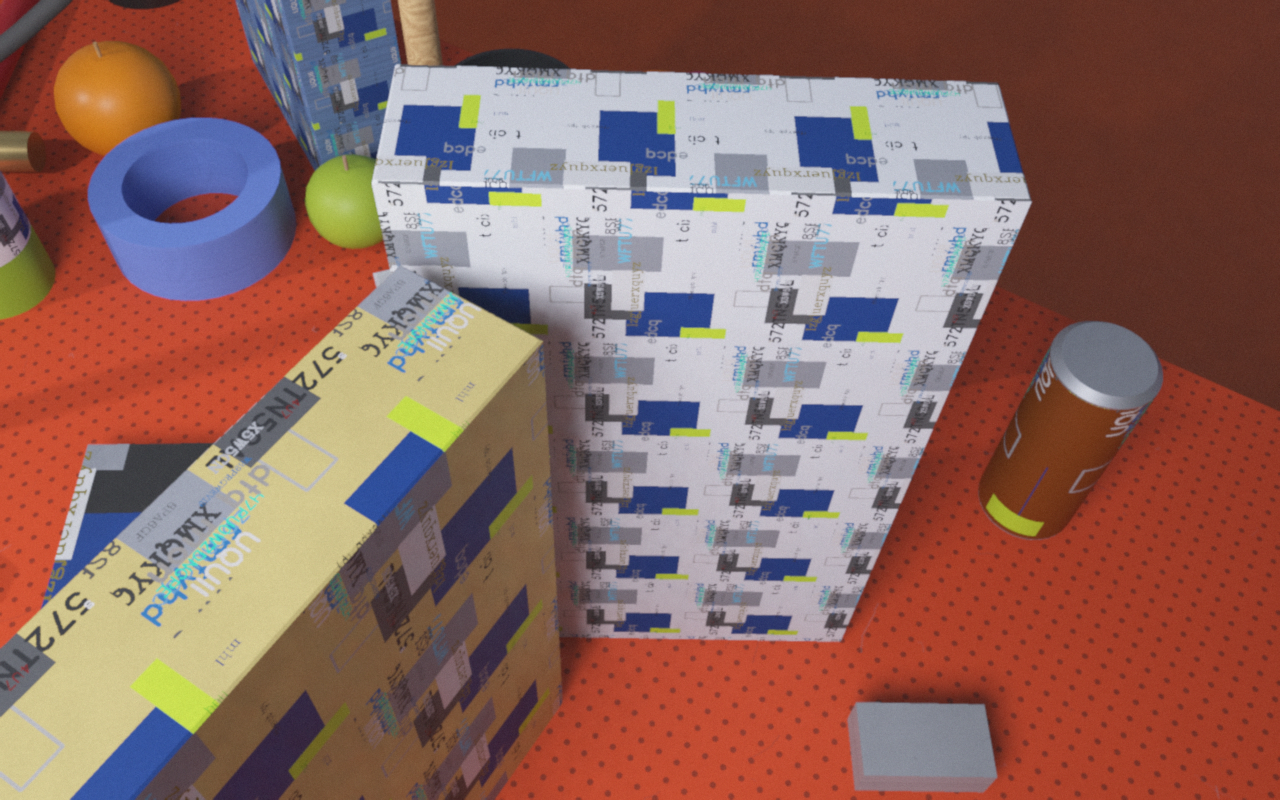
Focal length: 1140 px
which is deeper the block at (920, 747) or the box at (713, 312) the block
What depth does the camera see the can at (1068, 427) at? around 21.6in
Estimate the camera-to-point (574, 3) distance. around 91.0in
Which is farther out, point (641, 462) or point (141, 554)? point (641, 462)
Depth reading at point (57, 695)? around 10.5in
